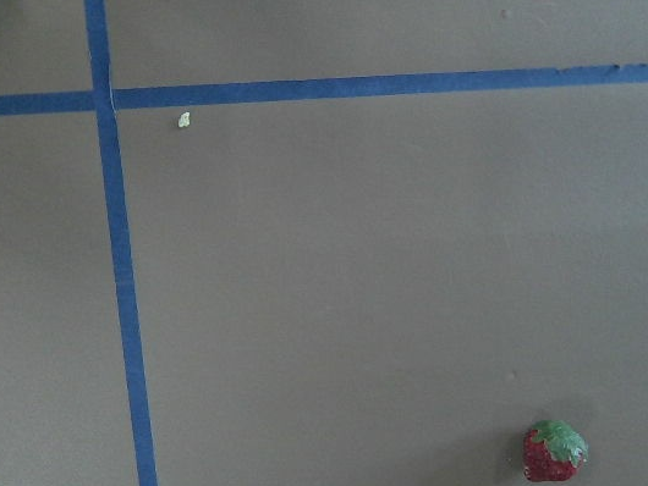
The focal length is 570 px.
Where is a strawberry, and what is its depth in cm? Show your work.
Pixel: (554, 448)
Edge pixels: (523, 451), (587, 451)
Apparent size = 587 - 523 = 64 px
True size ~ 3.2 cm
Distance from the camera = focal length * true size / apparent size = 570 * 3.2 / 64 = 28.5 cm
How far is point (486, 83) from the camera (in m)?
0.29
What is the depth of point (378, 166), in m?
0.30
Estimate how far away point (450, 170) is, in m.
0.30
